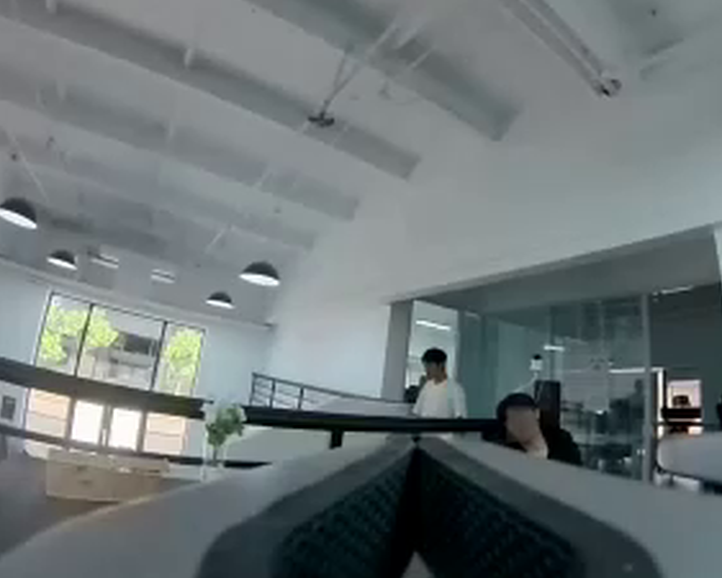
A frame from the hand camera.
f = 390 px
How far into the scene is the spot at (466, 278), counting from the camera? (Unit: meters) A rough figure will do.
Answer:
3.42 m
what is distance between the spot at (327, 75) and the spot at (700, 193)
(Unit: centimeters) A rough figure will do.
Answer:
318 cm
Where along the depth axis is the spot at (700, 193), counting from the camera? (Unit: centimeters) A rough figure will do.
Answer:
170 cm
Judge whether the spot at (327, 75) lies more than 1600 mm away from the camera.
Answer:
yes
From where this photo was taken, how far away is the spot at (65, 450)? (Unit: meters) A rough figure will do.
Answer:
0.91 m
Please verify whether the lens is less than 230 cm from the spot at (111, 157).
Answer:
no
